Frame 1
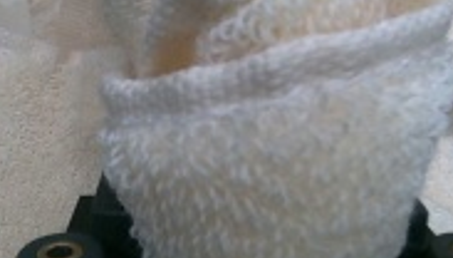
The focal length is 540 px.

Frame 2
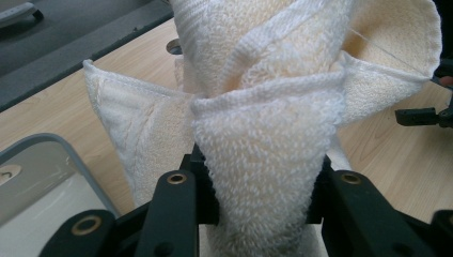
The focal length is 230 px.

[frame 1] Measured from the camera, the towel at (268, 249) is seven centimetres away.
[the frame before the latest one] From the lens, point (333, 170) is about seven centimetres away.
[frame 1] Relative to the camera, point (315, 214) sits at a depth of seven centimetres.
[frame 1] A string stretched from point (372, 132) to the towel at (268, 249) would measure two centimetres.
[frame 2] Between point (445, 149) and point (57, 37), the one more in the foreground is point (445, 149).
